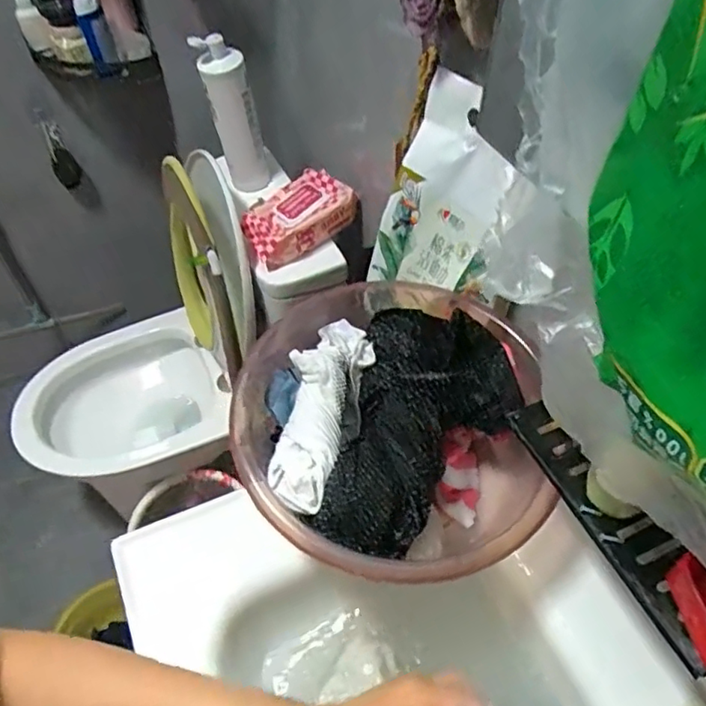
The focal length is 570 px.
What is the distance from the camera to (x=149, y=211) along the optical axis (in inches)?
53.45

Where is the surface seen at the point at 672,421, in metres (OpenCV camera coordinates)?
(0.148, 0.032, 0.264)

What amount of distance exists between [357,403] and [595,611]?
1.071ft

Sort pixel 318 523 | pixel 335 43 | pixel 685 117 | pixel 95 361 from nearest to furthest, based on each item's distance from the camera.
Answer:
pixel 685 117, pixel 318 523, pixel 335 43, pixel 95 361

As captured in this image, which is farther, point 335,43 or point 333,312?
point 335,43

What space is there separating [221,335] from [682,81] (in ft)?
3.053

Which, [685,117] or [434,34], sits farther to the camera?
[434,34]

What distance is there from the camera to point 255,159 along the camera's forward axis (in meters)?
1.092

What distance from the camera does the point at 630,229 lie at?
0.268 metres

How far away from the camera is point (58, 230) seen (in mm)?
1429

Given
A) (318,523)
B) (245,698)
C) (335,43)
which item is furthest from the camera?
(335,43)

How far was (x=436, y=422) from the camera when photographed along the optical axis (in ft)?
1.860

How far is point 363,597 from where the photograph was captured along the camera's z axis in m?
0.625

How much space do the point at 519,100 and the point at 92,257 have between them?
4.268 feet

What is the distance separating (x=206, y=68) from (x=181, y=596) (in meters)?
0.756

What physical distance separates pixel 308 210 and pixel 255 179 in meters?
0.218

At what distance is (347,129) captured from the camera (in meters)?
1.202

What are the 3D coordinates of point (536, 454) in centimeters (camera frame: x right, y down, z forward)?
(16.9, 9.4, 52.6)

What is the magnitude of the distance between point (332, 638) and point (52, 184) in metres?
1.245

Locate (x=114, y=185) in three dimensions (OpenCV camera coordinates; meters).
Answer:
(-0.567, -0.396, 1.385)

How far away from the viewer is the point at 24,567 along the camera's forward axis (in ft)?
4.166

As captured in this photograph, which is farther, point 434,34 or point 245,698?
point 434,34

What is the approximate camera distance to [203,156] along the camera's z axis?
3.393 feet
